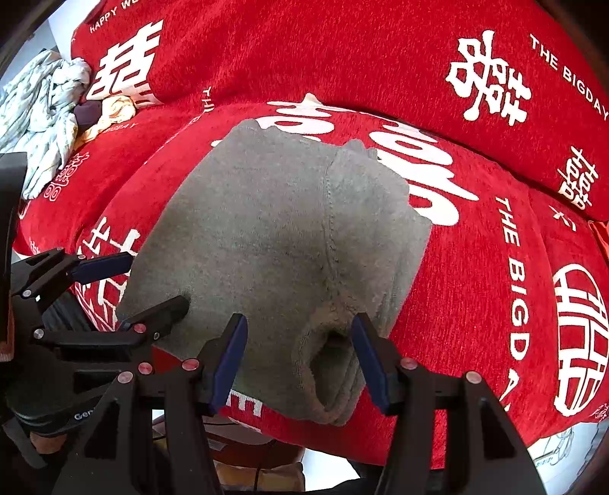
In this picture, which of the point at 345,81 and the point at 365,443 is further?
the point at 345,81

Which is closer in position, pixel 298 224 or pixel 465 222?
pixel 298 224

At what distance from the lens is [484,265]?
0.196 m

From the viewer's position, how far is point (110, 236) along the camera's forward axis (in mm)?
255

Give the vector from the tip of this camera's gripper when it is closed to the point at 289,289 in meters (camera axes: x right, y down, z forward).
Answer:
(-0.007, -0.018, 0.019)

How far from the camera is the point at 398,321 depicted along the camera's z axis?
18.0 cm

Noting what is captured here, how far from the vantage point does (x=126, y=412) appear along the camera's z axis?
4.6cm

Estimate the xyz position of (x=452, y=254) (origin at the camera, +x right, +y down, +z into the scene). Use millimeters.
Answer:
(158, -6, 204)

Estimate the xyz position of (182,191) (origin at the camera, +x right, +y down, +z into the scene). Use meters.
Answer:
(-0.107, -0.064, 0.192)

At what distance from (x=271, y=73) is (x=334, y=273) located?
0.425 metres

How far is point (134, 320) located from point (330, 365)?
4.45 inches

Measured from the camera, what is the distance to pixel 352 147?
0.845 feet

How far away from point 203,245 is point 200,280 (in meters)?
0.028

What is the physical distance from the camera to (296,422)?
0.167 meters

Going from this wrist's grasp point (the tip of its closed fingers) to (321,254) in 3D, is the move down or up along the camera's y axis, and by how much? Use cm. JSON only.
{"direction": "up", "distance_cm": 4.0}

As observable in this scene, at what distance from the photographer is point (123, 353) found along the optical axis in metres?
0.086

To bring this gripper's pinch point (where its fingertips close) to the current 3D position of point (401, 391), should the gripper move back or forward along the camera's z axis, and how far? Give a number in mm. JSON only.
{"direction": "back", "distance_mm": 63}

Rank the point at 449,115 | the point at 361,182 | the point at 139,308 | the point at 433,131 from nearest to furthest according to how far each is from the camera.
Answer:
the point at 139,308, the point at 361,182, the point at 449,115, the point at 433,131

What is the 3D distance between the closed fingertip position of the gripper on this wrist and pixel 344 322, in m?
0.025

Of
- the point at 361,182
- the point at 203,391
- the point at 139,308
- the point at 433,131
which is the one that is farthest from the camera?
the point at 433,131

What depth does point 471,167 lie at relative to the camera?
289 mm

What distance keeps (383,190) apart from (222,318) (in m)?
0.156

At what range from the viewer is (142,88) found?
386 millimetres

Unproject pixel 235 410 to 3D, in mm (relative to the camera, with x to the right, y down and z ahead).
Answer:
(-61, 144, 185)

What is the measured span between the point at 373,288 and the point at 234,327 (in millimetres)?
84

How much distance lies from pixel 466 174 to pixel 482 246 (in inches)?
5.53

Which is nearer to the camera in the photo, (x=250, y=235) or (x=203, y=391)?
(x=203, y=391)
